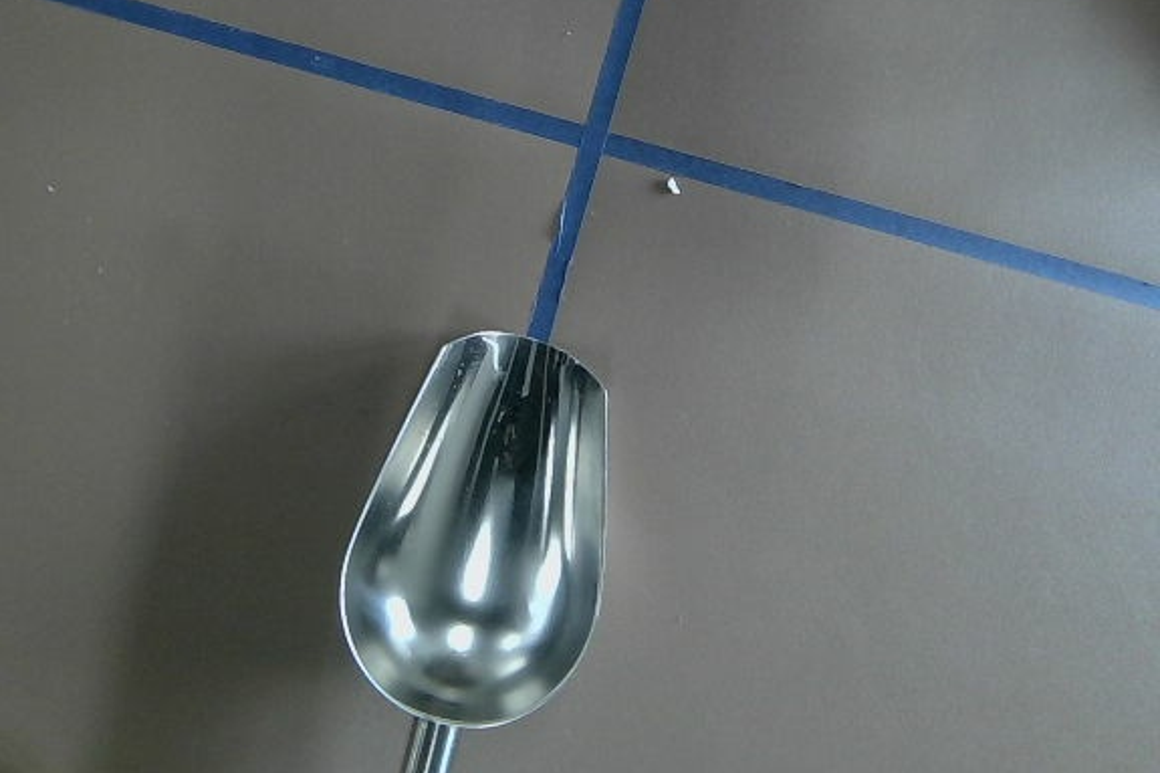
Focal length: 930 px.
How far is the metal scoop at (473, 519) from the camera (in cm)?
35.4
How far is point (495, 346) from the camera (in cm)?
38.8
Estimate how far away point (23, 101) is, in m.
0.397
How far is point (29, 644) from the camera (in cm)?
38.3
